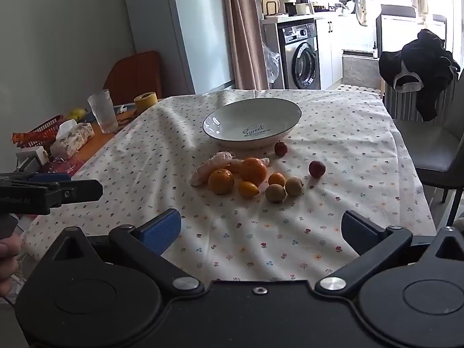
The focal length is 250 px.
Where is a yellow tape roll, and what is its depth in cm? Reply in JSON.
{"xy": [145, 101], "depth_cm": 75.3}
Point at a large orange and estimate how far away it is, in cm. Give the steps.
Pixel: (253, 171)
Edges: (241, 166), (266, 175)
Span in the image = √((266 − 241)² + (175 − 166)²) = 27 px
Actual span ≈ 4.0 cm
Depth = focal length × actual span ÷ span in the image = 250 × 4.0 ÷ 27 = 37.0 cm
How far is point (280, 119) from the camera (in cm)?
54.0
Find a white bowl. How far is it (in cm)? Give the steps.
Pixel: (248, 124)
Edges: (204, 130), (300, 116)
Span in the image = √((300 − 204)² + (130 − 116)²) = 97 px
Actual span ≈ 19.7 cm
Depth = focal length × actual span ÷ span in the image = 250 × 19.7 ÷ 97 = 50.8 cm
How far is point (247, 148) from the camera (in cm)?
46.1
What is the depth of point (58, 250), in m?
0.061
